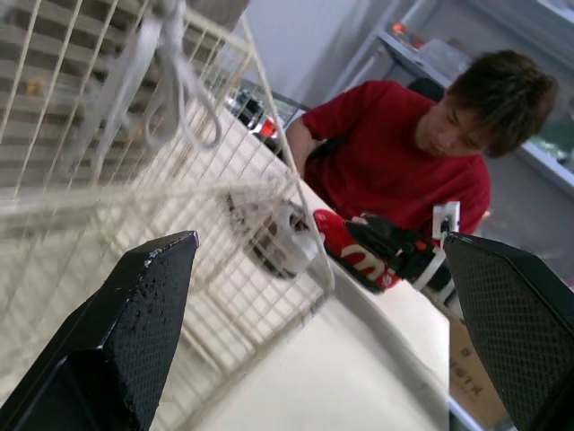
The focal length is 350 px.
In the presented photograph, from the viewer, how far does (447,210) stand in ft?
1.646

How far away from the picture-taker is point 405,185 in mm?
885

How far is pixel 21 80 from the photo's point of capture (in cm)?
13.6

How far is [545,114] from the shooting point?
69.5 cm

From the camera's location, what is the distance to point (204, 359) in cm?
25.3

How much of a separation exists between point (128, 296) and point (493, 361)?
7.7 centimetres

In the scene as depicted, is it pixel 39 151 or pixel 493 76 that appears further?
pixel 493 76

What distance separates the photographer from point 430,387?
0.430 metres

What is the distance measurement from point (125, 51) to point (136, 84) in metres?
0.014

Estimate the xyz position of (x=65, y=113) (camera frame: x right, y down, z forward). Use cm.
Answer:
(-9.6, -4.4, 14.9)

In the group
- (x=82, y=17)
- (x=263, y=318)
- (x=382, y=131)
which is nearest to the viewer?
(x=82, y=17)

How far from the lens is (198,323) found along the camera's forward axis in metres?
0.274

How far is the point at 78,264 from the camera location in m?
0.237

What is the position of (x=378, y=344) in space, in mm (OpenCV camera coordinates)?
(104, 152, 422)

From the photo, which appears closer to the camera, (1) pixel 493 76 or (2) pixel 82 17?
(2) pixel 82 17

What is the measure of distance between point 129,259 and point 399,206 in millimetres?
885

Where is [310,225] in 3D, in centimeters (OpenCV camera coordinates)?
(1.2, 0.5, 21.7)

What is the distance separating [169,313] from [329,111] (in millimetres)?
914

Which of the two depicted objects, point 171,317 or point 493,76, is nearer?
point 171,317

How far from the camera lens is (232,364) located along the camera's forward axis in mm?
265

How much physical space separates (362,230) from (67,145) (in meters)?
0.357

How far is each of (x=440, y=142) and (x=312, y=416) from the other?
27.64 inches

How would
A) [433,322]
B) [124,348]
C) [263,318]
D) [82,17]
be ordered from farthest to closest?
[433,322] → [263,318] → [82,17] → [124,348]
